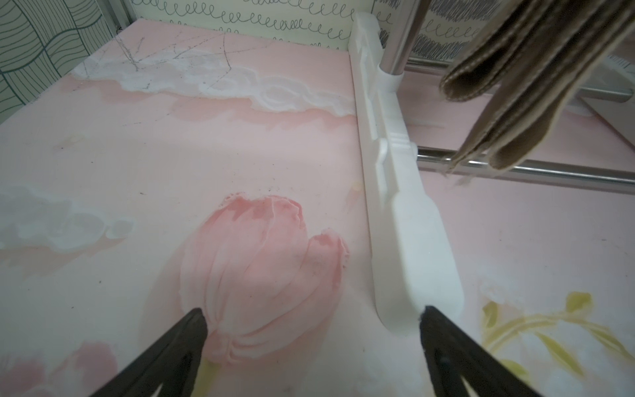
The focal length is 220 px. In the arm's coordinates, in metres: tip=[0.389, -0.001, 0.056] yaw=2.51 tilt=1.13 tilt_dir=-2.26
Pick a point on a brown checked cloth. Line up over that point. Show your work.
Brown checked cloth: pixel (539, 48)
Going straight down, the gripper lands at: (305, 335)
Error right in the image ≈ 0.091 m
Error up in the image ≈ 0.087 m
Image right, in the arm's axes = (cos(yaw), sin(yaw)) = (cos(2.51), sin(2.51)) = (-0.807, 0.590)
Image up, in the arm's axes = (-sin(yaw), cos(yaw)) = (-0.590, -0.807)
Move = error right * image right + error up * image up = 0.091 * (-0.807, 0.590) + 0.087 * (-0.590, -0.807) = (-0.125, -0.017) m
Goal = tip + move = (0.389, -0.001) + (-0.125, -0.017) = (0.264, -0.018) m
Length of the move = sqrt((-0.125)^2 + (-0.017)^2) = 0.126 m
Already lined up (within 0.02 m)? 0.126 >= 0.02, so no
